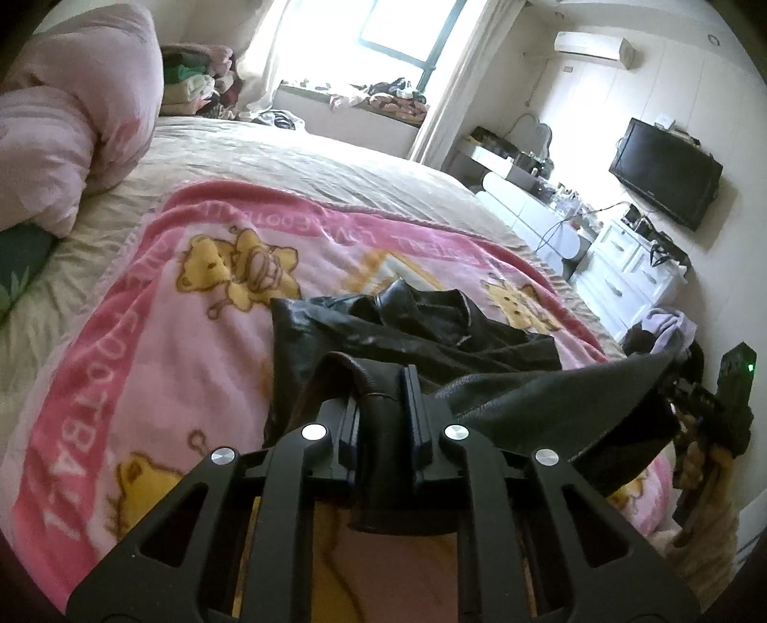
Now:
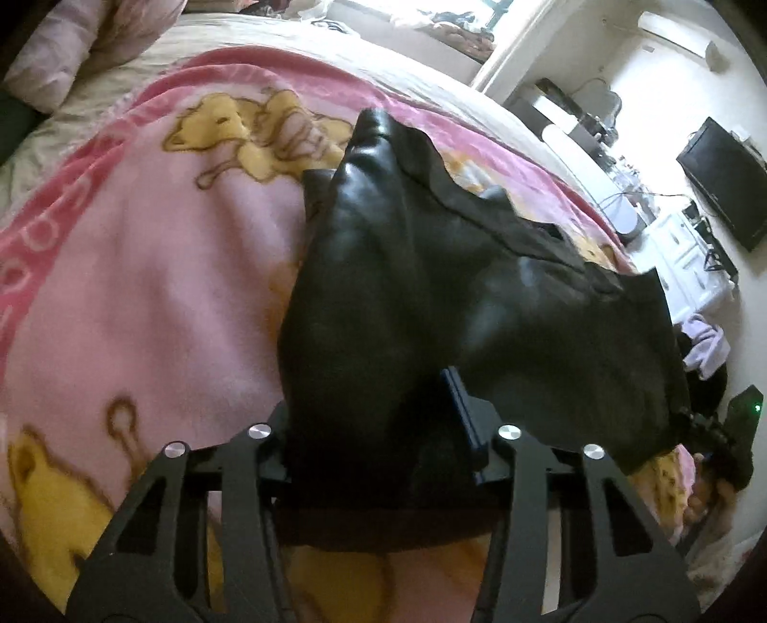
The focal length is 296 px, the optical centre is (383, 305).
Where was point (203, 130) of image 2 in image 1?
[200, 273]
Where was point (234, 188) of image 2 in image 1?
[232, 318]
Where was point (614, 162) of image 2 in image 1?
[553, 192]
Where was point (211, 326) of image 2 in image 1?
[236, 393]
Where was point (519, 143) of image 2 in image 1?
[445, 210]
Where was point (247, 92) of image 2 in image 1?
[220, 232]
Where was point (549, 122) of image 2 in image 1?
[487, 171]
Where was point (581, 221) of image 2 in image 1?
[500, 271]
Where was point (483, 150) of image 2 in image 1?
[402, 238]
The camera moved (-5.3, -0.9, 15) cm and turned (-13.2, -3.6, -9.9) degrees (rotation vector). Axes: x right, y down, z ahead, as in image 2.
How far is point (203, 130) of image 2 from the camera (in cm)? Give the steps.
In image 1: (200, 273)
Lens distortion: too large to triangulate
Depth by eye ≈ 19.5 cm
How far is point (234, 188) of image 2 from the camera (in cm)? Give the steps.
In image 1: (232, 318)
Lens distortion: too large to triangulate
Depth by eye ≈ 17.1 cm
